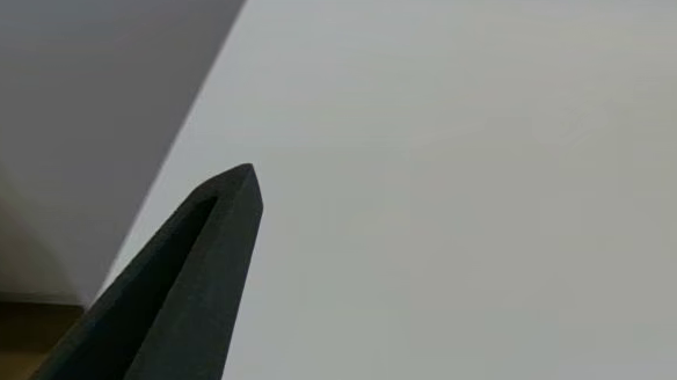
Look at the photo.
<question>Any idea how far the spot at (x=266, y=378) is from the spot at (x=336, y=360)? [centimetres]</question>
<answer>4.0 cm</answer>
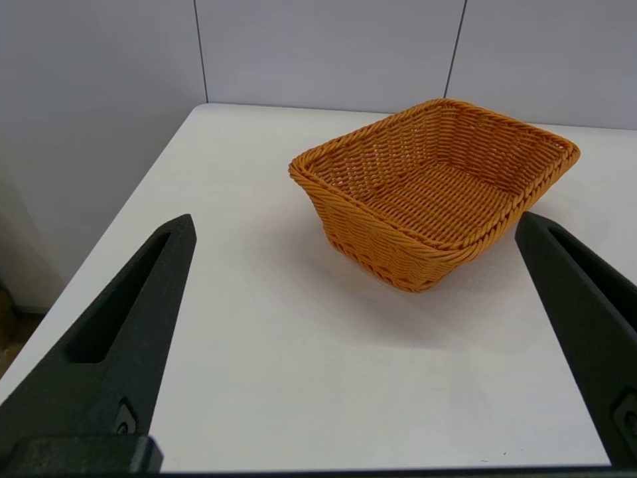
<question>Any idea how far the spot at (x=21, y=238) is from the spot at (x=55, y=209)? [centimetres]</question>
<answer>14.8 cm</answer>
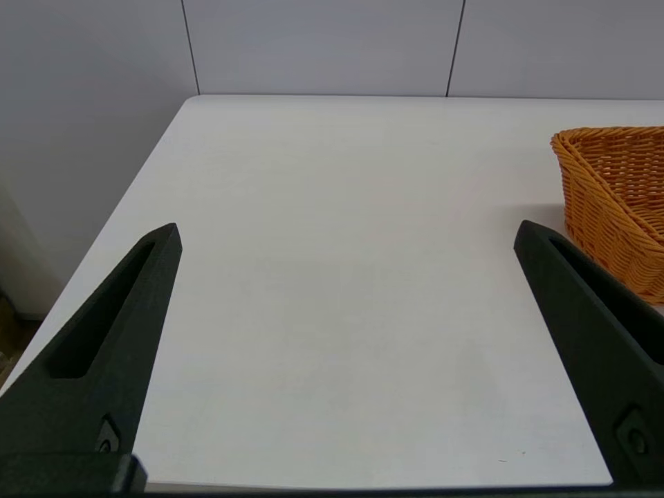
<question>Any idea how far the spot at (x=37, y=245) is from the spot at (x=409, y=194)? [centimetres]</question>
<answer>86.2 cm</answer>
